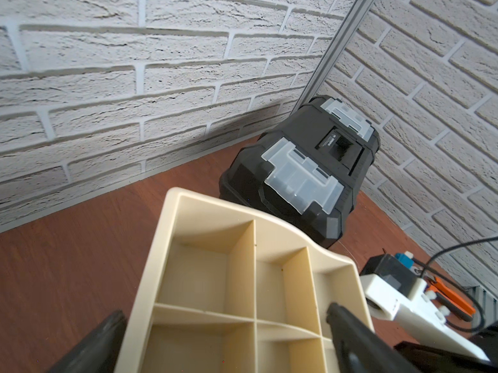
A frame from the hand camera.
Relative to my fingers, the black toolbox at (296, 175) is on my right.
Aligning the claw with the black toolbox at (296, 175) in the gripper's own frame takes 4.0 inches right and 1.6 inches down.
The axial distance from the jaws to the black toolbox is 9.7 inches.
